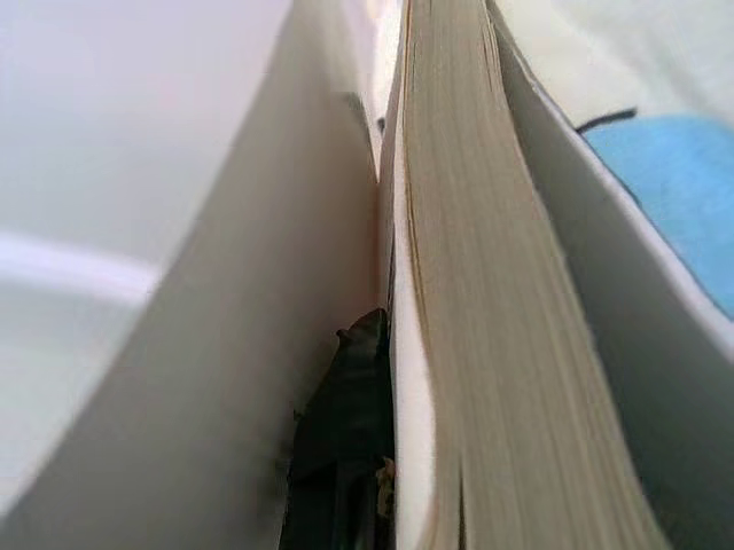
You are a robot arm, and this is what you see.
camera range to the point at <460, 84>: 8cm
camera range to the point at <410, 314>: 7cm
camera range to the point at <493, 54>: 9cm
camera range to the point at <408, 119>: 8cm
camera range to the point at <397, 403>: 7cm
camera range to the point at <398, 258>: 7cm
